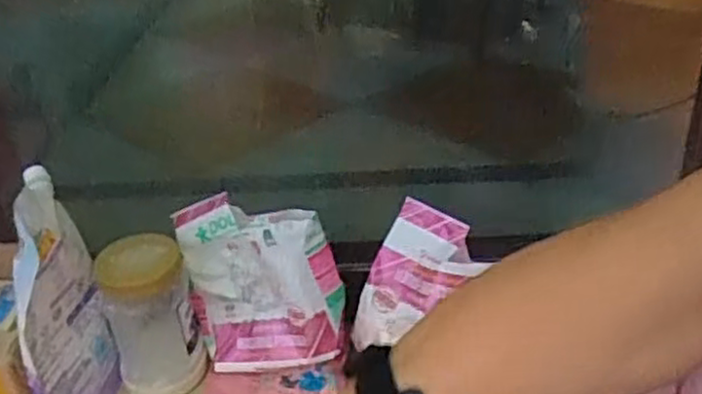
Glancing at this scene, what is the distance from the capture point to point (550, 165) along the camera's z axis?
1.210 meters

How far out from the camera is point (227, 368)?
0.860 m

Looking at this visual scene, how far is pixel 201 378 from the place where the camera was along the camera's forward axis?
850 mm

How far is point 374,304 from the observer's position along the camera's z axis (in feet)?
2.699

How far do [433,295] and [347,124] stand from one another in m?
0.829

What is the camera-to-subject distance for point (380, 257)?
834mm

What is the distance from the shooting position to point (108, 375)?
83.8cm

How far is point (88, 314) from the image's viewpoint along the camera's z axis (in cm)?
83.2

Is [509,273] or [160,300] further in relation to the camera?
[160,300]

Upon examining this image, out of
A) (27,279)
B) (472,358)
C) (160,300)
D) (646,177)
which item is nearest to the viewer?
(472,358)

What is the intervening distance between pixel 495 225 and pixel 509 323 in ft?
2.911

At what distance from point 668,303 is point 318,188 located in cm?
94.8

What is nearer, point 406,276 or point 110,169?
point 406,276

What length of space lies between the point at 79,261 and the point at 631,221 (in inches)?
26.63

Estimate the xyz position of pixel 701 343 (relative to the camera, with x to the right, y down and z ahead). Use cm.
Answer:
(14.3, 6.0, 29.8)

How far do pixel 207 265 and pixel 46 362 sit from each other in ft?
0.660

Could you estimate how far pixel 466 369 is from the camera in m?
0.315

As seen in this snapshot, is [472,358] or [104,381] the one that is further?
[104,381]

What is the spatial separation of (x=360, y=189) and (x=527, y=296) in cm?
89.9

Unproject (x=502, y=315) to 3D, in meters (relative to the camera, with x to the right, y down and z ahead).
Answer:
(0.065, 0.051, 0.312)

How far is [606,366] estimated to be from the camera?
0.982 ft

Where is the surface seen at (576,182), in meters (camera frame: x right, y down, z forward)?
(0.362, -0.023, 1.175)

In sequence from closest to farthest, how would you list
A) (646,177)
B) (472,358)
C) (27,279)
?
(472,358)
(27,279)
(646,177)
